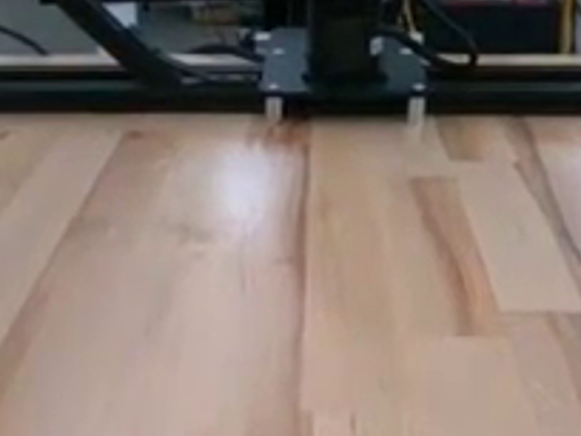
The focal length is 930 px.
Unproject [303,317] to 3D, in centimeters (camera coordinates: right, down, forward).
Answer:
(0.5, 4.9, 44.1)

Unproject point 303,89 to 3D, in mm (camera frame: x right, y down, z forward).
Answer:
(8, -95, 715)

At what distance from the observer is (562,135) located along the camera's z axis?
69.2 cm

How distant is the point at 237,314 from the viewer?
443mm

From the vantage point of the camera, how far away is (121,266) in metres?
0.489

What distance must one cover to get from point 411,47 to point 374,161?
0.553 ft

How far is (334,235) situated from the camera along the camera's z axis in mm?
527

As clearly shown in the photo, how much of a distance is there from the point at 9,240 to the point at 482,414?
11.20 inches

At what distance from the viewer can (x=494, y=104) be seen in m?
0.735

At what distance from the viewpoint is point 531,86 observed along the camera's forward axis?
2.454 feet

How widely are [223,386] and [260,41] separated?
47.9 cm

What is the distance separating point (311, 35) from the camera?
724 millimetres

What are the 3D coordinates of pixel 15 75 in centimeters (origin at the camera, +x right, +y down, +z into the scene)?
(-23.0, -11.7, 76.5)

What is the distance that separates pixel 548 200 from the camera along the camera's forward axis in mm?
578

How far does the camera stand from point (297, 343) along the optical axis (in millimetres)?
419

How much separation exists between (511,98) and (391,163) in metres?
0.154

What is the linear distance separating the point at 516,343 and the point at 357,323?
7.3 centimetres
